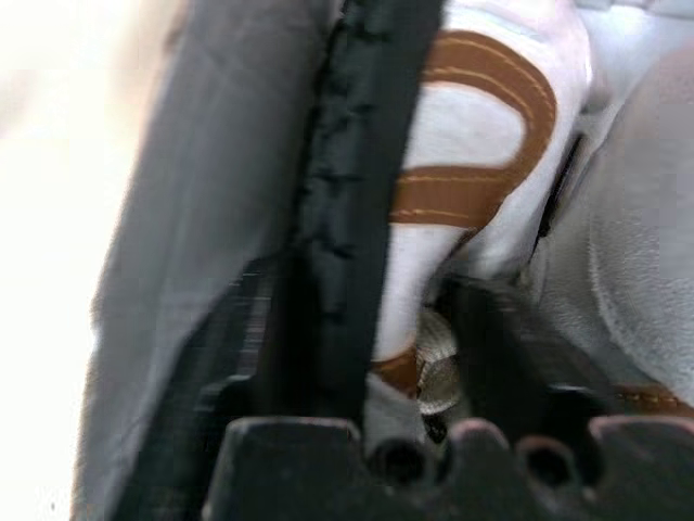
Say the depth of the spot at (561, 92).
It's about 0.083 metres away.
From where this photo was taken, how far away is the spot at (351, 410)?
Roughly 0.073 metres.
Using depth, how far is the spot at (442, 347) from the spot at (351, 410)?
~0.028 metres
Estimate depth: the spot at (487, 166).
Its depth is about 0.080 metres.
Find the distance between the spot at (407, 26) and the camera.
Depth: 0.074 metres.
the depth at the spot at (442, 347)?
Maybe 0.092 metres.
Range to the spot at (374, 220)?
Somewhere near 0.075 metres.
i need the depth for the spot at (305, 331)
The depth is 0.078 metres.
